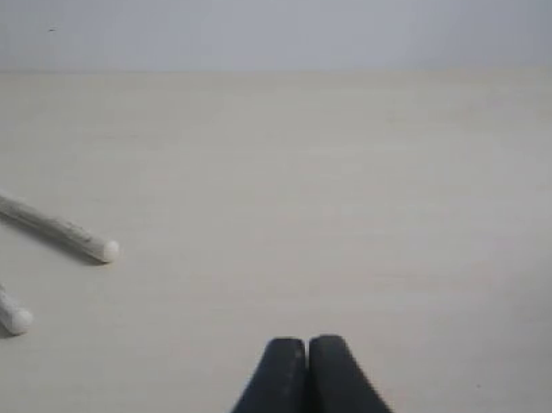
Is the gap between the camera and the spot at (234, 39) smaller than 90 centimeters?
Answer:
Yes
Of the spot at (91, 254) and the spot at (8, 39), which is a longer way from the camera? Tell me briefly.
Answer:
It's the spot at (8, 39).
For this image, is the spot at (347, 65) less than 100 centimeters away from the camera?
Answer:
Yes
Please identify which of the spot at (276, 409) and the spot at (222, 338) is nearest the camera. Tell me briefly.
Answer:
I'd say the spot at (276, 409).
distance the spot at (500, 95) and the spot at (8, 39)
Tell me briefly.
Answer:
Looks like 48.5 centimeters.
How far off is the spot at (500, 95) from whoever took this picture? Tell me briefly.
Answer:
Roughly 65.9 centimeters from the viewpoint.
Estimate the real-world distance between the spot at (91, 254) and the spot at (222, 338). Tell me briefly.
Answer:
~11.0 centimeters
